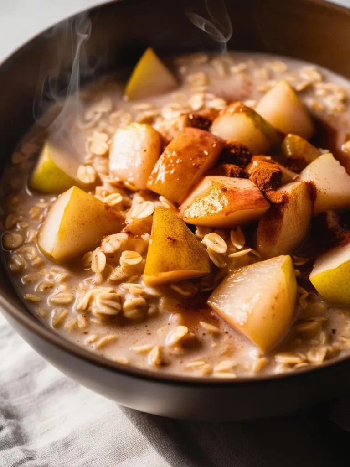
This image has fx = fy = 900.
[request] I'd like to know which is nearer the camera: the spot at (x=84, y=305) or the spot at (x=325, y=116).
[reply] the spot at (x=84, y=305)
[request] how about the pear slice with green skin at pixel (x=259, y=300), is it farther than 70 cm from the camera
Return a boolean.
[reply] false
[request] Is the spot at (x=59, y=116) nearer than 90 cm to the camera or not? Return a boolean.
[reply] true
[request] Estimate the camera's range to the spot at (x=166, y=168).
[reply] 38.7 cm
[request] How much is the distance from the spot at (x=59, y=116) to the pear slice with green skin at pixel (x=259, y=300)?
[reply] 16.2 cm
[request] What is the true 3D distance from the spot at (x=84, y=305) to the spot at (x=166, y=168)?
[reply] 7.0 cm
